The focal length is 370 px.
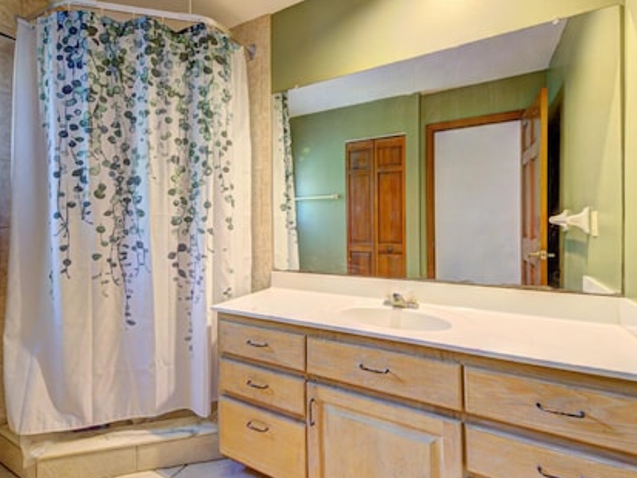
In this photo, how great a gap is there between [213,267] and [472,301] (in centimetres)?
124

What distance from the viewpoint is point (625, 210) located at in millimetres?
1431

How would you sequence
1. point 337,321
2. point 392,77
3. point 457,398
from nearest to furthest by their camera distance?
point 457,398 < point 337,321 < point 392,77

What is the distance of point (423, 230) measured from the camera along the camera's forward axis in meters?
1.79

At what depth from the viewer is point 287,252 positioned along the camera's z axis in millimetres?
2124

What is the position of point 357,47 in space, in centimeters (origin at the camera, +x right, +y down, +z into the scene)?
(18, -98, 187)

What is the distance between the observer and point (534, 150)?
1593 millimetres

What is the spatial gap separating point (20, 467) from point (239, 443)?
1037mm

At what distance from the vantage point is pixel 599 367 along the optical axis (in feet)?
3.57

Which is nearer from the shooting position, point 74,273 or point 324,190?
point 74,273

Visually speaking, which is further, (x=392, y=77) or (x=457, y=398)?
(x=392, y=77)

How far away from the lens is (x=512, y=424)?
1190 mm

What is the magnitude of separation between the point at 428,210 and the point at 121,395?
1.73m

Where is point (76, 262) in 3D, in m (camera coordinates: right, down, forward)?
(-1.14, 0.11, 1.59)

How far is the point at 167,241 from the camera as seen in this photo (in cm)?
180

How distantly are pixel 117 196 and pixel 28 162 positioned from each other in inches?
17.5

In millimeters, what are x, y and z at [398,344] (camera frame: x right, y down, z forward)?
(255, 356, 1331)

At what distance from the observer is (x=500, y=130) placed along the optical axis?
5.41ft

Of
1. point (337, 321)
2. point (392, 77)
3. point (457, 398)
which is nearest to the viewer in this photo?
point (457, 398)

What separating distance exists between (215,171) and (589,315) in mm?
1706

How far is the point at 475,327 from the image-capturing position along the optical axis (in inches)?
57.0

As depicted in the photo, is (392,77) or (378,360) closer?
(378,360)

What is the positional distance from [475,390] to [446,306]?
556 mm
